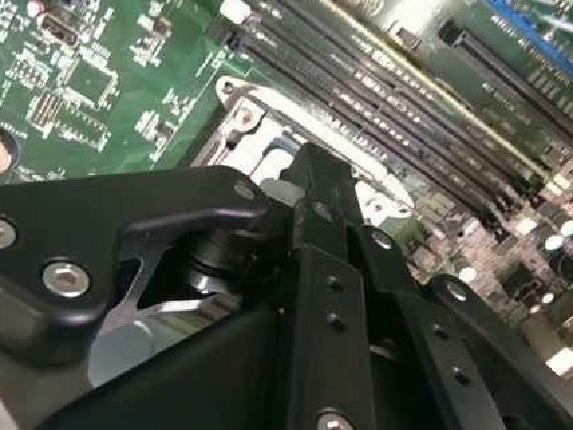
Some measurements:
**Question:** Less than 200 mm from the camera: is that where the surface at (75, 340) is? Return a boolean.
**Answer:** True

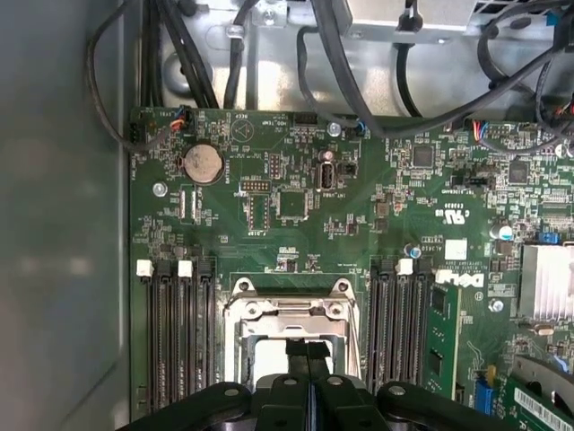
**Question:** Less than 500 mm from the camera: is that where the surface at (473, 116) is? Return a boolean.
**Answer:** True

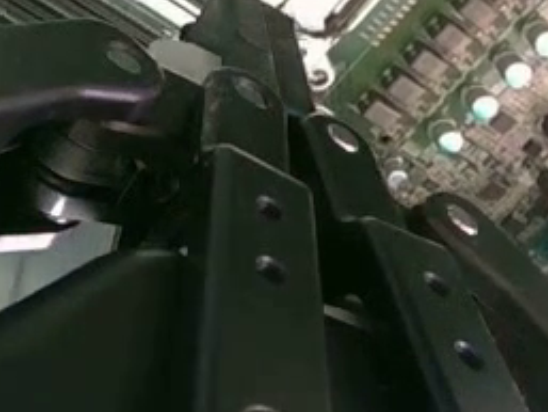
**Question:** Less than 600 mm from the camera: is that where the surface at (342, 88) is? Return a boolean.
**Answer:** True

